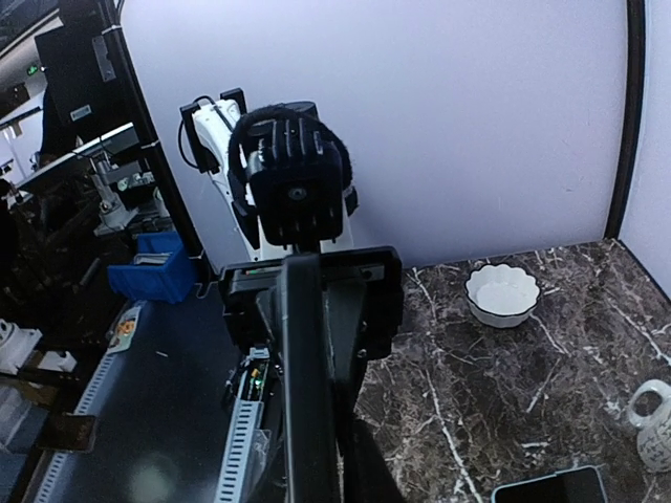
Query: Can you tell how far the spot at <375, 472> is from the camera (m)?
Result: 0.067 metres
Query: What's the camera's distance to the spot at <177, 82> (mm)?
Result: 589 millimetres
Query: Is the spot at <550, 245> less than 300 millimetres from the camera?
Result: no
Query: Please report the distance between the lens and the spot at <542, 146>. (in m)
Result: 0.622 metres
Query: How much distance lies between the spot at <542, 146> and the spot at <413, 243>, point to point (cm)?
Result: 35.3 centimetres
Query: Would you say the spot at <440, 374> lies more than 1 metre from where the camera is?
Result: no
